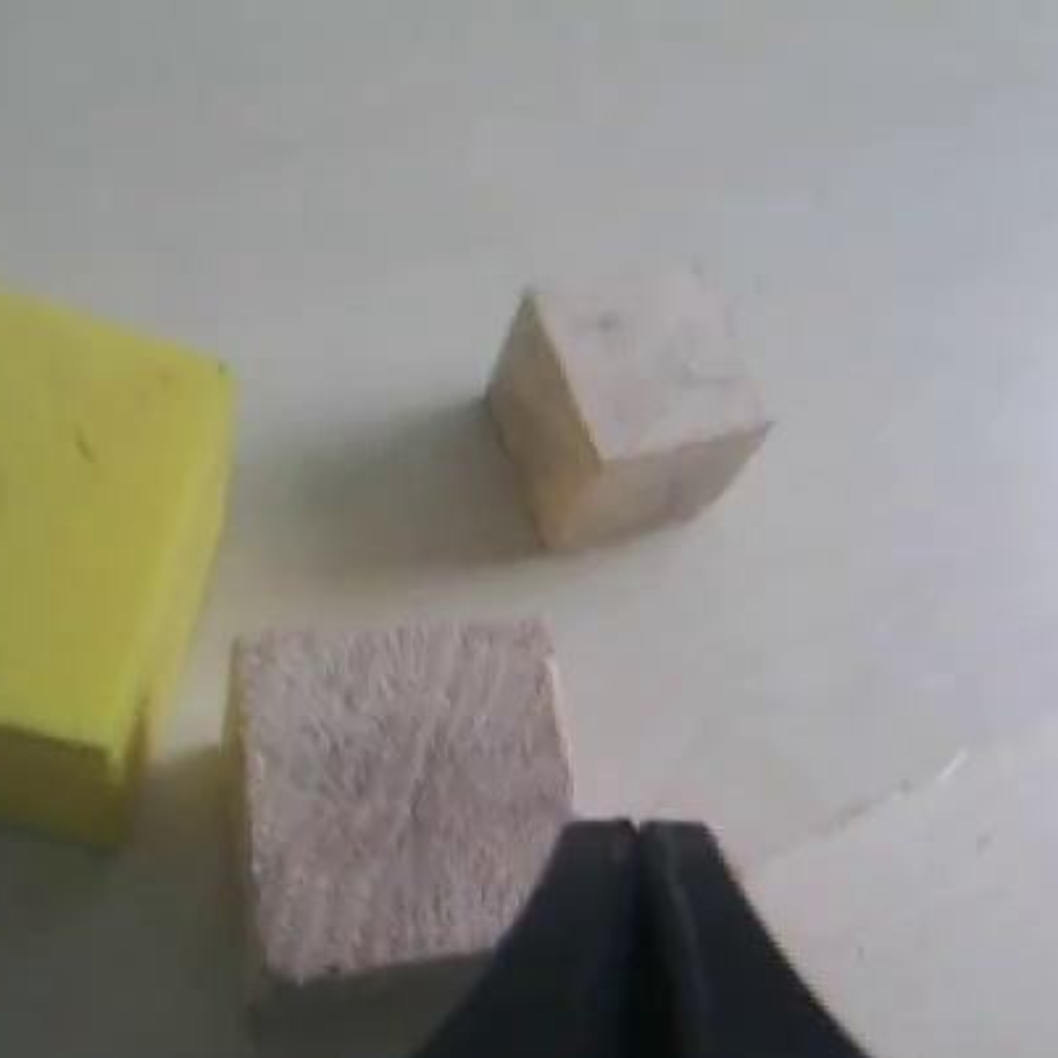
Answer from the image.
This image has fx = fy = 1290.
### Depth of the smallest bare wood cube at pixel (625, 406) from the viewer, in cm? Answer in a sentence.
Relative to the camera, the smallest bare wood cube at pixel (625, 406) sits at a depth of 24.1 centimetres.

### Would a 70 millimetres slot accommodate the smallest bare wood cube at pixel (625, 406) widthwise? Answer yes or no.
yes

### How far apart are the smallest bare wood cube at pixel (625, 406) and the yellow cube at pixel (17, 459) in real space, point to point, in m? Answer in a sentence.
The segment joining the smallest bare wood cube at pixel (625, 406) and the yellow cube at pixel (17, 459) has a length of 0.105 metres.

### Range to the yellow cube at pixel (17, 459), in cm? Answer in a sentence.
Along the camera's viewing axis, the yellow cube at pixel (17, 459) is 17.8 centimetres out.

